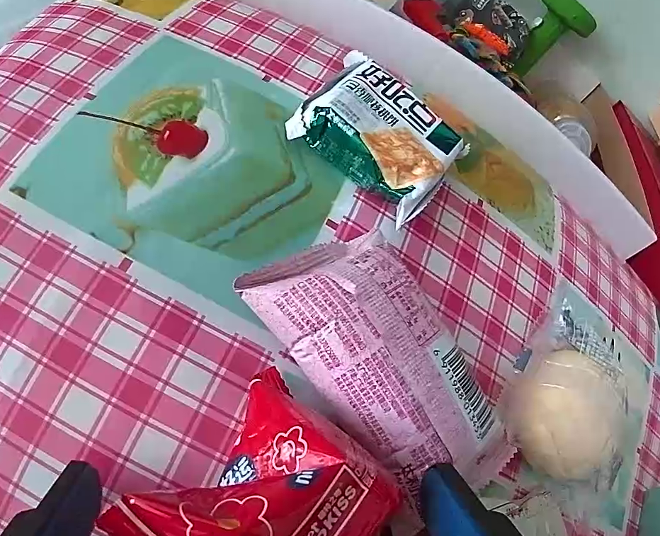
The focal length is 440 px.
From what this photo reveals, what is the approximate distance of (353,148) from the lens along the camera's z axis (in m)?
0.174

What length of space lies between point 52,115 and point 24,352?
10.3cm

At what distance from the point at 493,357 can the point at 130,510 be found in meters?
0.167

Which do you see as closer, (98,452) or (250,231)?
(98,452)

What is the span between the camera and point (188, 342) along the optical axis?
0.136 metres

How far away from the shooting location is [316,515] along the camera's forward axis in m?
0.080

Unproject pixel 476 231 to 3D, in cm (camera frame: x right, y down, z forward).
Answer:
(7.5, -2.1, 21.4)

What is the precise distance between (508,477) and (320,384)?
107 mm

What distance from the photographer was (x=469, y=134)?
245mm

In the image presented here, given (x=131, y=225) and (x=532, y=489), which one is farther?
(x=532, y=489)

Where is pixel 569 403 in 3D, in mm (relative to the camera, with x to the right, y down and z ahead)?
(101, 50, 154)

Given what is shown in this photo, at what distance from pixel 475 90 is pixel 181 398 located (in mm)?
261

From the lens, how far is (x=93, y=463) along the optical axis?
0.105 m

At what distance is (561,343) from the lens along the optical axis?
0.549 feet

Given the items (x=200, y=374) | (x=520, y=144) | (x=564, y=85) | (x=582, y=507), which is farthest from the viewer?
(x=564, y=85)

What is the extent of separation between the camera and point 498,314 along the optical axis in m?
0.201

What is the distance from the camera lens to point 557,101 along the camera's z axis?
1.222ft

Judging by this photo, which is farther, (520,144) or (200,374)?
(520,144)

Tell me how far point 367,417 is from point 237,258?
0.074 meters

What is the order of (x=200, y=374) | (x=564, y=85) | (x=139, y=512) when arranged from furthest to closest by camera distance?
1. (x=564, y=85)
2. (x=200, y=374)
3. (x=139, y=512)

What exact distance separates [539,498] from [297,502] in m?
0.122

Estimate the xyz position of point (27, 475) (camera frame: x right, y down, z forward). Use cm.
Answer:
(-8.9, 5.9, 9.5)

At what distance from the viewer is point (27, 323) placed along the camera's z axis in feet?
0.379
